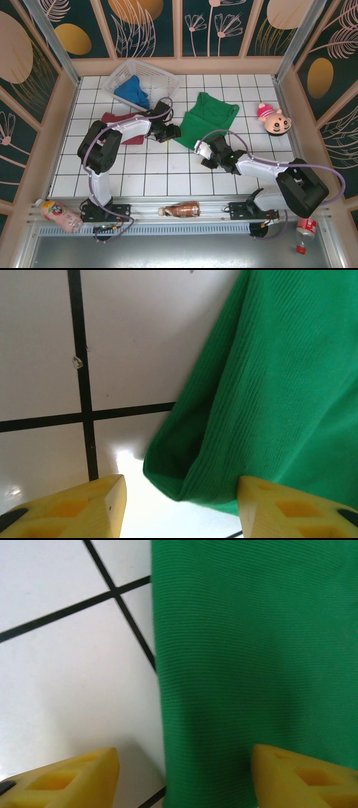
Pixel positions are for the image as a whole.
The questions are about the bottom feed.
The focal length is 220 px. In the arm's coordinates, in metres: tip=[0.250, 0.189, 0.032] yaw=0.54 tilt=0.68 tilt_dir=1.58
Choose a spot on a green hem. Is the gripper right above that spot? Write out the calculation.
Green hem: at (252, 651)
Where the gripper would land: (183, 757)
Offset right in the image ≈ 0.039 m
Offset up in the image ≈ 0.048 m
Image right, in the arm's axes = (cos(yaw), sin(yaw)) = (cos(0.54), sin(0.54)) = (0.858, 0.514)
Image up, in the arm's axes = (-sin(yaw), cos(yaw)) = (-0.514, 0.858)
Move = offset right × image right + offset up × image up = 0.039 × (0.858, 0.514) + 0.048 × (-0.514, 0.858) = (0.009, 0.061) m
New position = tip + move = (0.250, 0.189) + (0.009, 0.061) = (0.259, 0.250) m
Length of the move = √(0.009² + 0.061²) = 0.062 m
Lined up (within 0.02 m)? 0.062 ≥ 0.02, so no
